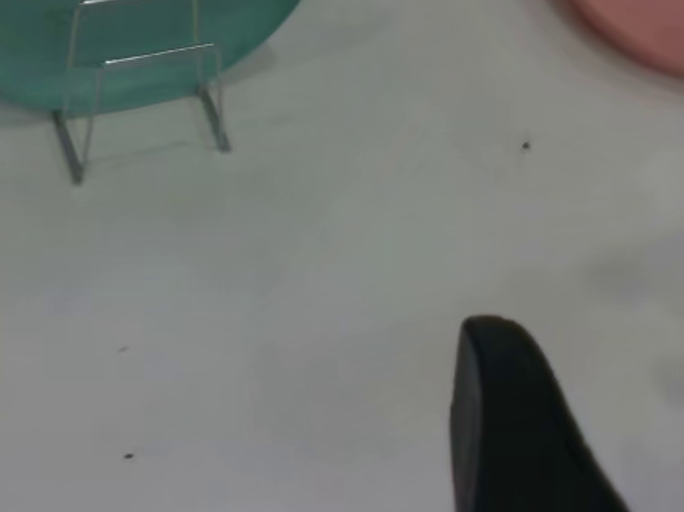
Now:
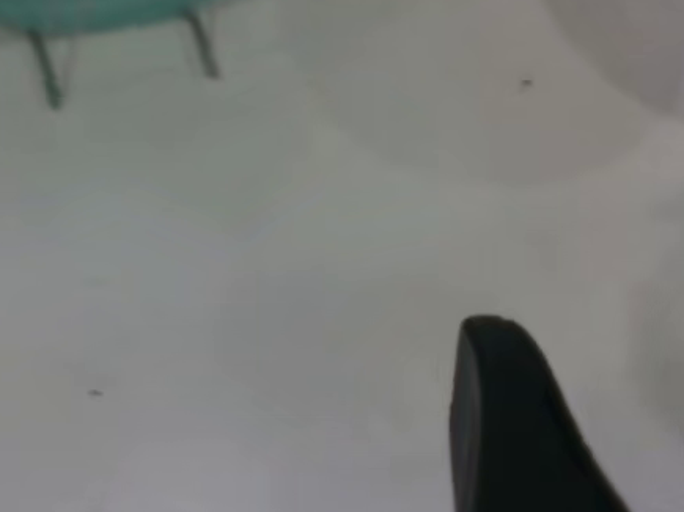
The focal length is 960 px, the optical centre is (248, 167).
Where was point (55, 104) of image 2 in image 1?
[78, 182]
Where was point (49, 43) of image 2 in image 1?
[69, 123]
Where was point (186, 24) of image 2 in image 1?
[197, 101]
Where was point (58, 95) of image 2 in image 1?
[80, 173]
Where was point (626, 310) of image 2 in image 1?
[639, 359]
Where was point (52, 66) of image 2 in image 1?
[71, 144]
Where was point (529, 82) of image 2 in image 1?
[527, 145]
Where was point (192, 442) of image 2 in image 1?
[216, 503]
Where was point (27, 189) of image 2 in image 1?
[49, 261]
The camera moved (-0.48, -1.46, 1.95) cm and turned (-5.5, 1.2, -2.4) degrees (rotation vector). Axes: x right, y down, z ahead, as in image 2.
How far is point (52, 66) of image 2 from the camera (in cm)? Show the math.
In image 1: (71, 144)
Lens distortion: small
Without the rotation = (71, 144) rotated by (5.5, -1.2, 2.4) degrees = (52, 43)
Parallax in y = 43 - 66 = -23 px
Pixels from centre = 43 - 167 = -124 px
Depth = (focal length * move down - pixels from centre * move ahead) / parallax = (960 * (-1.46) - (-124) * 1.95) / (-23) = (-1401.6 - (-241.8)) / (-23) = -1159.8 / (-23) = 50.4 cm
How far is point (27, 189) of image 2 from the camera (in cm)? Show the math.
In image 1: (49, 261)
Lens distortion: small
Without the rotation = (49, 261) rotated by (5.5, -1.2, 2.4) degrees = (27, 160)
Parallax in y = 160 - 189 = -29 px
Pixels from centre = 160 - 167 = -7 px
Depth = (focal length * move down - pixels from centre * move ahead) / parallax = (960 * (-1.46) - (-7) * 1.95) / (-29) = (-1401.6 - (-13.65)) / (-29) = -1387.95 / (-29) = 47.9 cm
